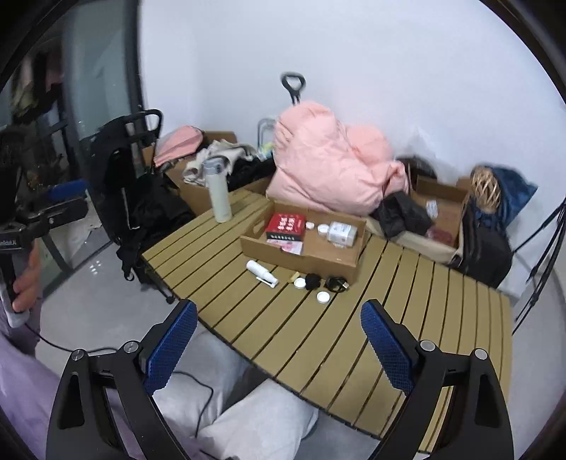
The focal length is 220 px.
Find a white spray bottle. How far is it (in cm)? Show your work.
Location: (261, 272)
Edge pixels: (247, 261), (276, 285)
Size in the image = sqrt((276 - 247)**2 + (285 - 261)**2) = 38 px
Physical size ~ 9.8 cm
Depth = focal length * physical size / size in the image = 220 * 9.8 / 38 = 56.7 cm
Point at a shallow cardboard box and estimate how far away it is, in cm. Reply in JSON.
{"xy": [301, 259], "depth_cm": 52.8}
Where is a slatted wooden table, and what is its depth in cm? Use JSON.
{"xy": [407, 311], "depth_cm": 44.0}
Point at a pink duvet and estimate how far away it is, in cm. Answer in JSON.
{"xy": [328, 170], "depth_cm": 66.7}
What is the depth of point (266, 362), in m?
0.377
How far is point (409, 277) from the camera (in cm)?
51.8
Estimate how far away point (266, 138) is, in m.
1.324
